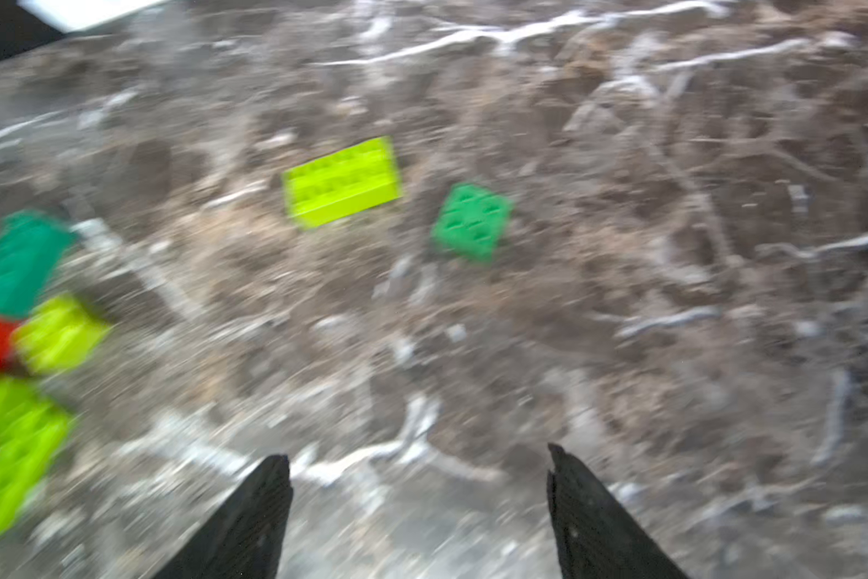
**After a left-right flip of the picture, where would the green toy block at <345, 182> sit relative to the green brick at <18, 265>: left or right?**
left

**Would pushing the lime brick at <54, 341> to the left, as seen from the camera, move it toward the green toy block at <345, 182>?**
no

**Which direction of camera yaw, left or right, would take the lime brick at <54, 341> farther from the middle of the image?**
right

